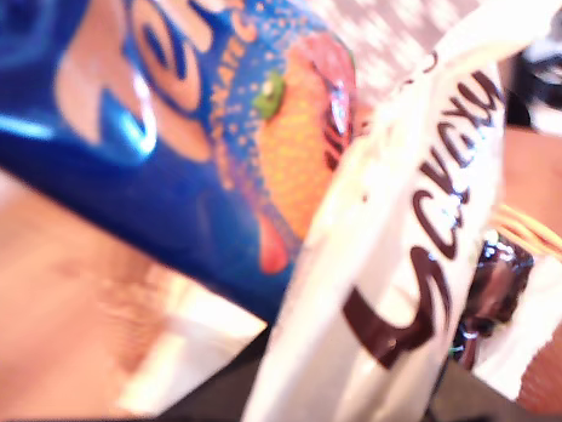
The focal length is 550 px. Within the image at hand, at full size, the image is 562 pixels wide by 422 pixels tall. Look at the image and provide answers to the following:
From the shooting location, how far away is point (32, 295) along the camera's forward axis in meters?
0.407

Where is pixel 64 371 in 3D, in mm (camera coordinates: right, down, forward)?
(-129, 96, 344)

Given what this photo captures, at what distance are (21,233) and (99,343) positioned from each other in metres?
0.162

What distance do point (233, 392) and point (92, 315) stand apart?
1.052 feet

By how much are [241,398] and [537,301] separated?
0.131 metres

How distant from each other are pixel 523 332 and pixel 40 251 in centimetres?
38.4

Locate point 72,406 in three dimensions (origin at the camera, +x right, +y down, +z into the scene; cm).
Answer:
(-11.6, 10.9, 32.2)

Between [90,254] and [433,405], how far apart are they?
39.6 centimetres

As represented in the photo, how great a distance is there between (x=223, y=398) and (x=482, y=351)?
10.9 cm

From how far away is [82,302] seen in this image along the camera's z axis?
15.52 inches

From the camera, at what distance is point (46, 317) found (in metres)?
0.386

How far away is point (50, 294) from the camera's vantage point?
406 millimetres

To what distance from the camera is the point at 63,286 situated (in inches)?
16.15

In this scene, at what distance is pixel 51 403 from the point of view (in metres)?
0.326

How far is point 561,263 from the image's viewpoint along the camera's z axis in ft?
0.618

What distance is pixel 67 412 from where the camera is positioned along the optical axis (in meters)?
0.320

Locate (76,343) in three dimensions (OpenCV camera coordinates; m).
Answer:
(-0.129, 0.084, 0.362)

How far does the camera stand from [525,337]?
17.1 cm
